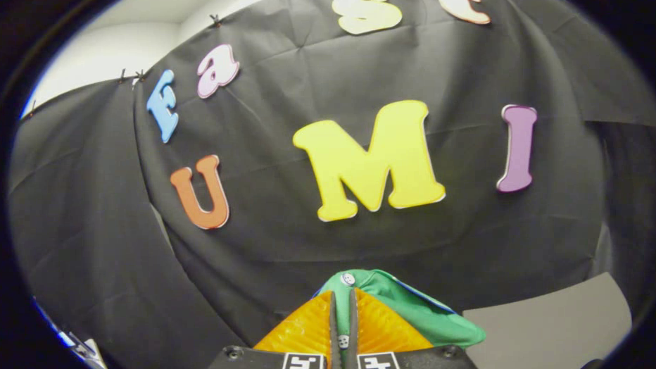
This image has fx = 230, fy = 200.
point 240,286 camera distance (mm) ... 824
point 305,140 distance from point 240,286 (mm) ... 738
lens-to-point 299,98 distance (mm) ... 560
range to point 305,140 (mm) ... 590
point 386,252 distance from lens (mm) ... 633
